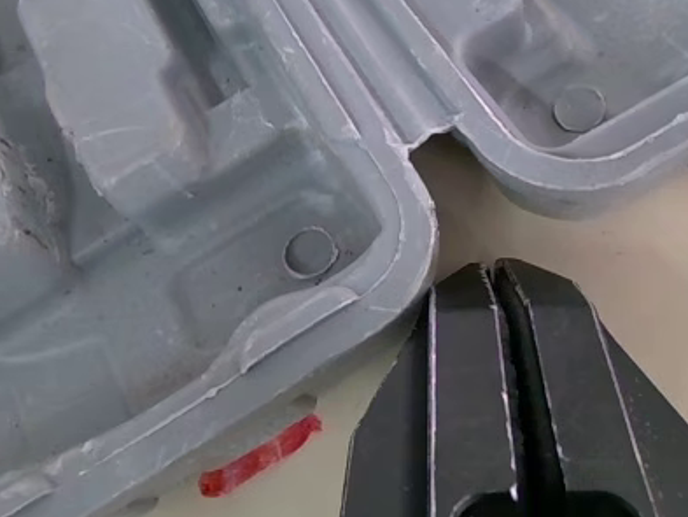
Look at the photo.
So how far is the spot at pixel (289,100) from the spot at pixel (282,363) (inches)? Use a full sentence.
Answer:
The segment joining the spot at pixel (289,100) and the spot at pixel (282,363) has a length of 1.7 in.
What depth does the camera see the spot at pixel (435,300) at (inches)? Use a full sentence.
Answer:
The depth of the spot at pixel (435,300) is 3.3 in.
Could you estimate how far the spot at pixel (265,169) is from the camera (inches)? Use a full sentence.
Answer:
The camera depth at the spot at pixel (265,169) is 4.2 in.
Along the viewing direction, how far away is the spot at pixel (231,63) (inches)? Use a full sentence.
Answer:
The photo places the spot at pixel (231,63) at a depth of 4.5 in.
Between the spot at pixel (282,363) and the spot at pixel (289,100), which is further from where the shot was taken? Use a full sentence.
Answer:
Measured from the camera, the farther of the spot at pixel (289,100) and the spot at pixel (282,363) is the spot at pixel (289,100).
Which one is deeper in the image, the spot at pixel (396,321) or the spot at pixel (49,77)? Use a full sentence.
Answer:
Looking at the spot at pixel (49,77) and the spot at pixel (396,321), the one further back is the spot at pixel (49,77).
